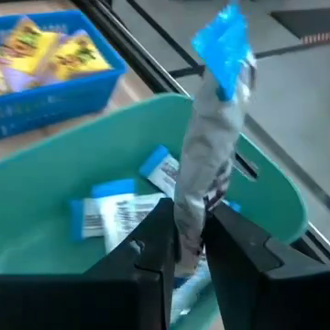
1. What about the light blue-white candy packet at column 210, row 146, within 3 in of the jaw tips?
yep
